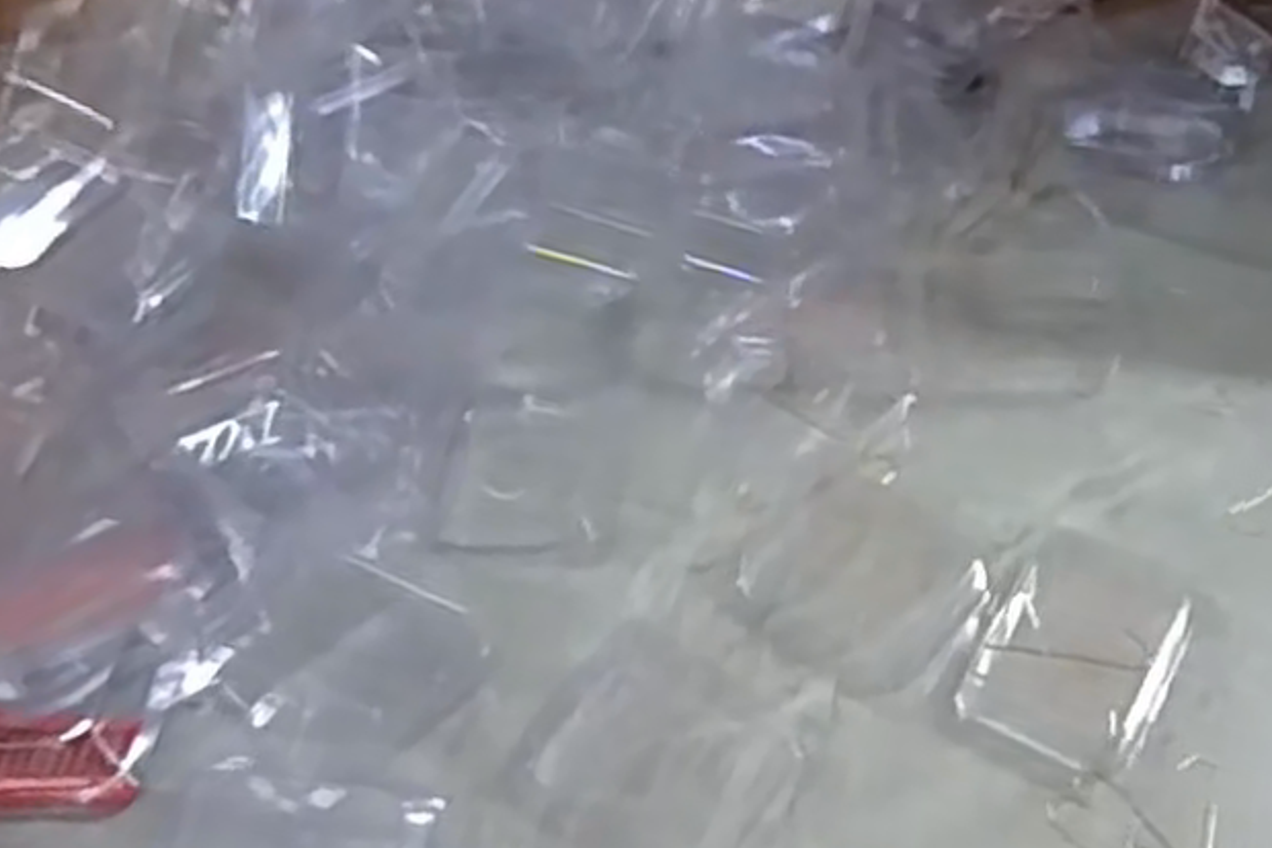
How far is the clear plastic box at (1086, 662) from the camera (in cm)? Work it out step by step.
Endpoints: (1119, 561), (1026, 768)
Real size ~ 7.5 cm
Size in pixels = sqrt((1119 - 1026)**2 + (768 - 561)**2) = 227 px
Focal length ~ 1360 px
Distance from the camera = focal length * real size / size in pixels = 1360 * 7.5 / 227 = 44.9 cm
